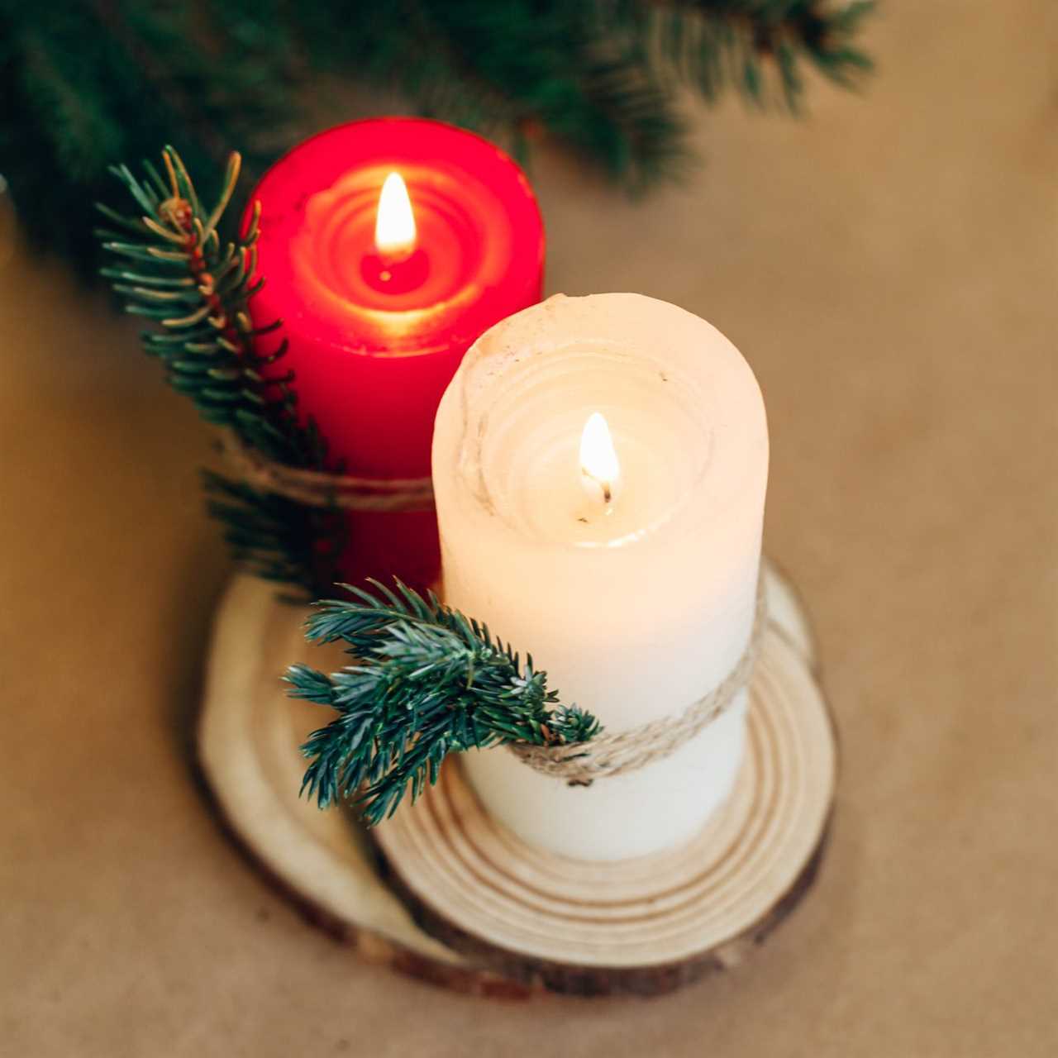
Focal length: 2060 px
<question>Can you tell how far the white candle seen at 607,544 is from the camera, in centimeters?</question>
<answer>42.6 centimeters</answer>
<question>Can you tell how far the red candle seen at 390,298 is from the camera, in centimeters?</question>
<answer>49.4 centimeters</answer>
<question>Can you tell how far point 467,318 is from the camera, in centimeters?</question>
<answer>48.9 centimeters</answer>
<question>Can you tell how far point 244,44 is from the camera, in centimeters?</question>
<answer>59.1 centimeters</answer>
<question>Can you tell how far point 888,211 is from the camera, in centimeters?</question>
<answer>69.4 centimeters</answer>
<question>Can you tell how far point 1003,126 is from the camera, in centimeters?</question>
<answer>71.2 centimeters</answer>
